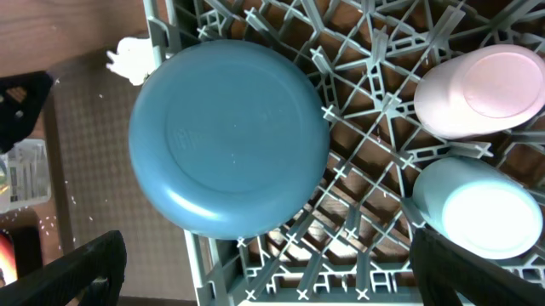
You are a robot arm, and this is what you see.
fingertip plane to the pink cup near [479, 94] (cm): 11.6
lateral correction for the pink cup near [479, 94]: right
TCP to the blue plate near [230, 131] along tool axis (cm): 15.4
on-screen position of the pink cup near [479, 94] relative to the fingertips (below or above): above
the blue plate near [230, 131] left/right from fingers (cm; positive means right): -3.5
